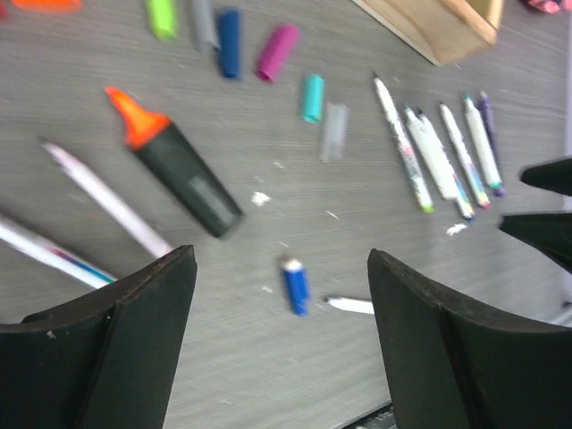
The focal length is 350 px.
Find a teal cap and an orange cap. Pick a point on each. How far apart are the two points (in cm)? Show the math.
Teal cap: at (310, 113), depth ≈ 24.5 cm
Orange cap: at (144, 124), depth ≈ 18.1 cm
Offset across the image ≈ 9.4 cm
Depth offset = 24.5 - 18.1 = 6.4 cm
Total distance = sqrt(offset across the image^2 + depth offset^2) = sqrt(9.4^2 + 6.4^2) = 11.4 cm
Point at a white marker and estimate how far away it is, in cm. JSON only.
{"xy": [456, 136], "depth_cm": 34.3}
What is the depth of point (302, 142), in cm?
25.3
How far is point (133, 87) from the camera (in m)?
0.190
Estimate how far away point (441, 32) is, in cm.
28.5
